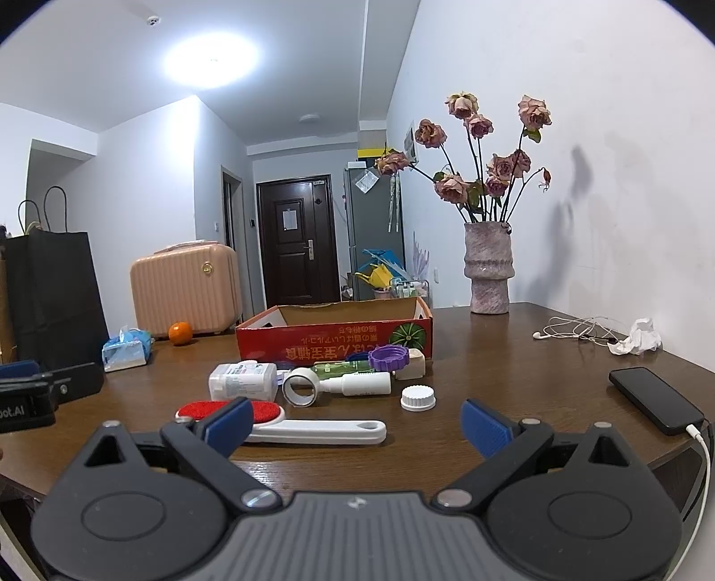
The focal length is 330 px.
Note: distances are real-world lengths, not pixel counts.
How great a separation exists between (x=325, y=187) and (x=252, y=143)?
1388 mm

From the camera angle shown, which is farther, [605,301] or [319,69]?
[319,69]

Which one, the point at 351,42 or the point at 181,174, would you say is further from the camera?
the point at 181,174

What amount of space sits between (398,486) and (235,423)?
0.611 ft

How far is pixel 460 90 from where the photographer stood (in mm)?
1231

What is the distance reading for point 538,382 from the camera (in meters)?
0.405

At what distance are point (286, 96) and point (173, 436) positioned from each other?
4.001 meters

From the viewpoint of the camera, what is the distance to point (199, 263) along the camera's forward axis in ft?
2.600

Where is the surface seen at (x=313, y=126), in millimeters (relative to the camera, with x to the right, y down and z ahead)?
(-635, -2765, 4072)

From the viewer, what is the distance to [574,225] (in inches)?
27.13

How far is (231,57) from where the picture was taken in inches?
79.94

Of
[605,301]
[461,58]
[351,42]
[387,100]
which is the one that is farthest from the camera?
[387,100]

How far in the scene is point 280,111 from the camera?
3.439 m

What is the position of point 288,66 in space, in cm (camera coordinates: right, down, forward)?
(-65.6, -241.7, 239.1)

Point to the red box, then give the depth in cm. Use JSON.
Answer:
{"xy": [335, 335], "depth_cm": 53.7}

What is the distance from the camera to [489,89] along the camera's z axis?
953 millimetres

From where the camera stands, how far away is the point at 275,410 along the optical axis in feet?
1.111

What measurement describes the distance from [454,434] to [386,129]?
413.3cm

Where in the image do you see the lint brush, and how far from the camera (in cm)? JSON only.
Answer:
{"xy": [313, 425], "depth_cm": 32.4}
